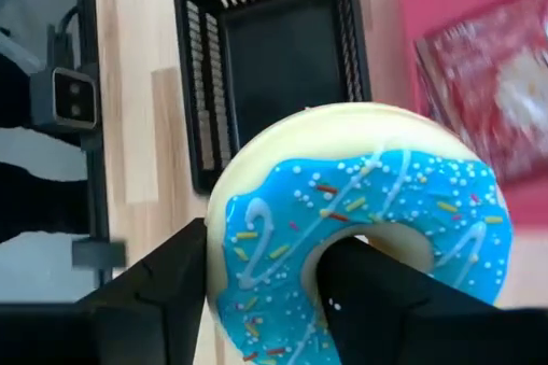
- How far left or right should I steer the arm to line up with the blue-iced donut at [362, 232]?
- Right: 2.1 centimetres
